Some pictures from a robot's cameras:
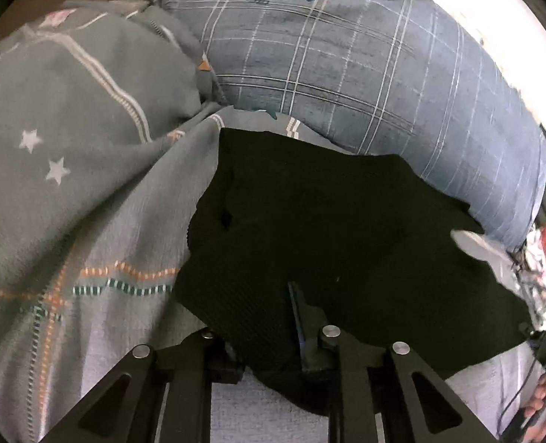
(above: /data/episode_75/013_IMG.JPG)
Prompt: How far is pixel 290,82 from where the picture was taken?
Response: around 32.5 centimeters

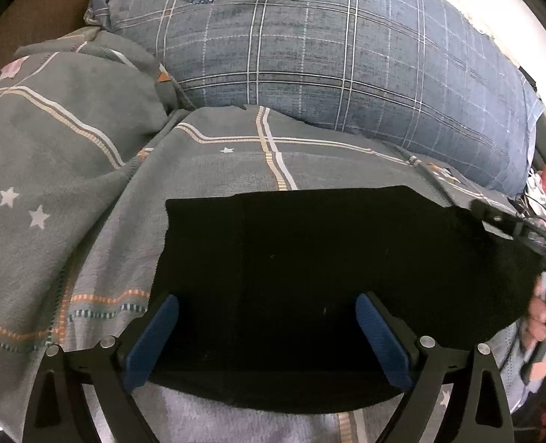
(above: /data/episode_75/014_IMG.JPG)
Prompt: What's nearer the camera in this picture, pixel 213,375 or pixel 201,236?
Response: pixel 213,375

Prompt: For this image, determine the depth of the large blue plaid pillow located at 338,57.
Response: around 30.4 centimeters

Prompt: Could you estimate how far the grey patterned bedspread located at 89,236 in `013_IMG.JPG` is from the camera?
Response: around 11.8 centimeters

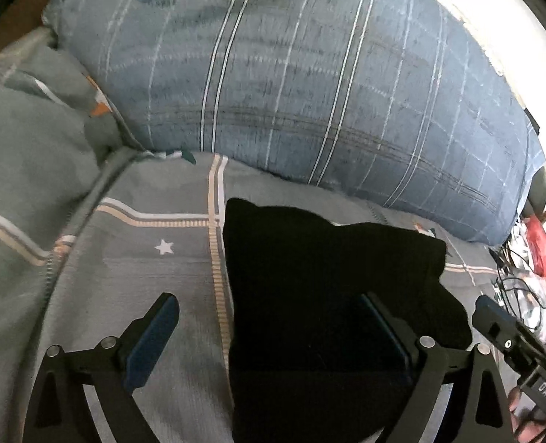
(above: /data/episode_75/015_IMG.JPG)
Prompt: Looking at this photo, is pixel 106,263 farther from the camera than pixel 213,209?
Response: no

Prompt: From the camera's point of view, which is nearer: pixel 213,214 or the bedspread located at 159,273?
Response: the bedspread located at 159,273

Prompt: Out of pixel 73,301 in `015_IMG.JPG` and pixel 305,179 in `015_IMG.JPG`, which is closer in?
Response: pixel 73,301 in `015_IMG.JPG`

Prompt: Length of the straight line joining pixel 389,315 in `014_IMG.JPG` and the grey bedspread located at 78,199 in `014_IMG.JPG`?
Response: around 22.0 centimeters

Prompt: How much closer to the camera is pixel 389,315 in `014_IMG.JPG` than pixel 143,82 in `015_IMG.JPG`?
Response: 12.2 centimeters

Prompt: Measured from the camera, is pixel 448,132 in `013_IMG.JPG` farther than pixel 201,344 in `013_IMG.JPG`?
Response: yes

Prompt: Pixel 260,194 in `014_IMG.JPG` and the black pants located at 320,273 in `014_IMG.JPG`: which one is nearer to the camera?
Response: the black pants located at 320,273 in `014_IMG.JPG`

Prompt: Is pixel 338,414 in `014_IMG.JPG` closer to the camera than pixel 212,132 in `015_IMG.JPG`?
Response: yes

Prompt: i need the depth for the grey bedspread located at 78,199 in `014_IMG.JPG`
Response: around 13.5 centimeters

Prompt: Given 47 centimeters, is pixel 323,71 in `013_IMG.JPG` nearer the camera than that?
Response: yes

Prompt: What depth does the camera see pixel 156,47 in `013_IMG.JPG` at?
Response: around 20.2 centimeters

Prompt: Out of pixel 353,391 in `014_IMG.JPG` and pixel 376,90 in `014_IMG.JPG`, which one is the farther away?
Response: pixel 376,90 in `014_IMG.JPG`

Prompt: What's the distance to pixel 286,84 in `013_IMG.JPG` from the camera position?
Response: around 32.7 centimeters

